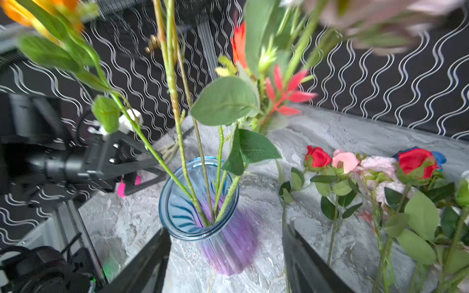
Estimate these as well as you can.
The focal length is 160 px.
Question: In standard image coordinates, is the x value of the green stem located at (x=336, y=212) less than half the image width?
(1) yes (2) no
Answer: 2

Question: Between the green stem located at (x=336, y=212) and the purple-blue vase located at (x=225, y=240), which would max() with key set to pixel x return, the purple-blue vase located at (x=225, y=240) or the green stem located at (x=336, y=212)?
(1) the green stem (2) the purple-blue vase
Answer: 1

